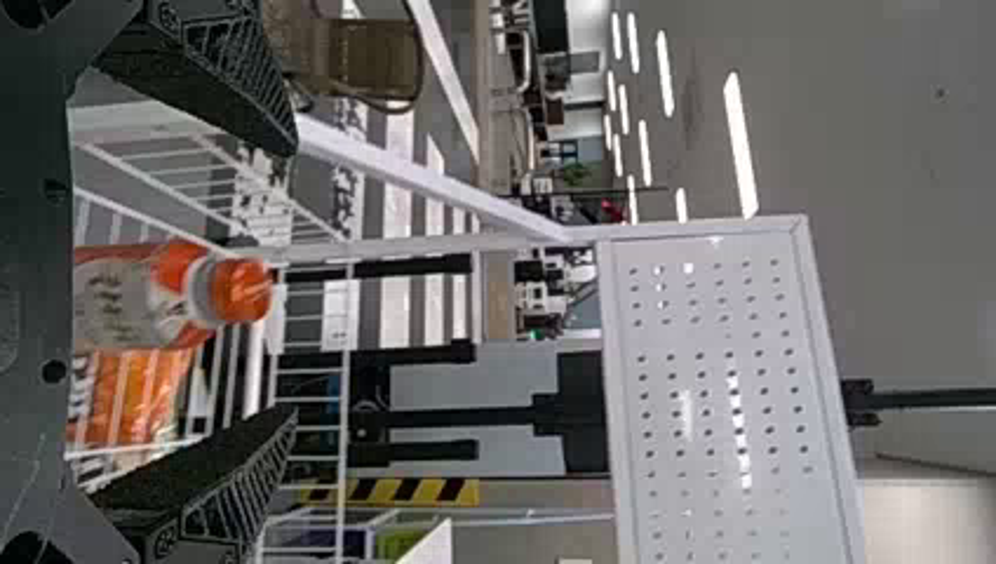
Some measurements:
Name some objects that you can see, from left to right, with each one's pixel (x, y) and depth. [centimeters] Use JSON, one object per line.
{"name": "bottle with orange cap", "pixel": [172, 294], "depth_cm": 27.6}
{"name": "brown chair", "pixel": [379, 64], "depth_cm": 178.6}
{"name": "white perforated metal panel", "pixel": [729, 438], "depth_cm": 42.5}

